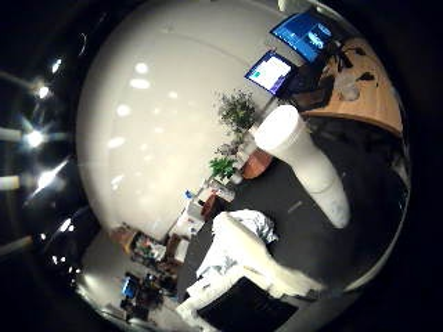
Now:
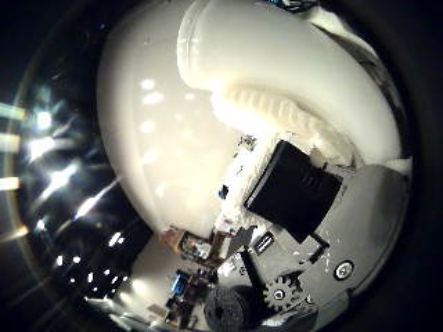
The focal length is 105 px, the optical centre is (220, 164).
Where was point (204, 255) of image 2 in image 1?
[158, 256]
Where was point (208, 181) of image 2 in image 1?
[174, 181]
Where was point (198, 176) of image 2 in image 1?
[165, 174]
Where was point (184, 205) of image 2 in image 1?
[142, 202]
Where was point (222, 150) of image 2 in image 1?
[195, 154]
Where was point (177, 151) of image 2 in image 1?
[151, 145]
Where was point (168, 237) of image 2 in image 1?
[119, 234]
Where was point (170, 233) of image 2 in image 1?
[122, 230]
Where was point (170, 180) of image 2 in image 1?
[134, 173]
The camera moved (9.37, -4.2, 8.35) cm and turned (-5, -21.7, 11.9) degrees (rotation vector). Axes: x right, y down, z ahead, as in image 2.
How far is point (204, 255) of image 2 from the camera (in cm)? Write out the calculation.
Match in image 1: (158, 256)
Lens distortion: too large to triangulate
Depth ≈ 121.6 cm
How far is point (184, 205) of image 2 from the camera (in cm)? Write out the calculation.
Match in image 1: (142, 202)
Lens distortion: too large to triangulate
Depth ≈ 148.9 cm
